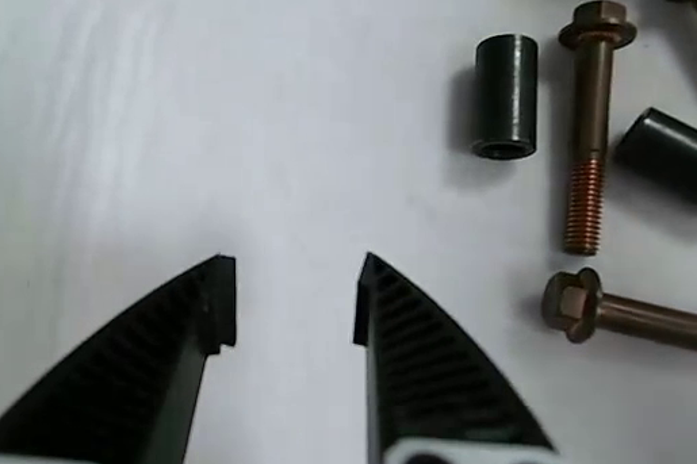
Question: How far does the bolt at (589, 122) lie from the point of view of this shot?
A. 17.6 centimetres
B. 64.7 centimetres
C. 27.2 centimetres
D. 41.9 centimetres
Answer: A. 17.6 centimetres

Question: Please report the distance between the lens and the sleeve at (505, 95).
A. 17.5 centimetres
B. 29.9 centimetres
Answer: A. 17.5 centimetres

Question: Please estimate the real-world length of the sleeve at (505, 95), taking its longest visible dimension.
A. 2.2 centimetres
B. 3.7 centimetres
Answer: B. 3.7 centimetres

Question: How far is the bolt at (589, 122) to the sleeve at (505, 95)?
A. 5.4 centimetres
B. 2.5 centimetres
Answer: B. 2.5 centimetres

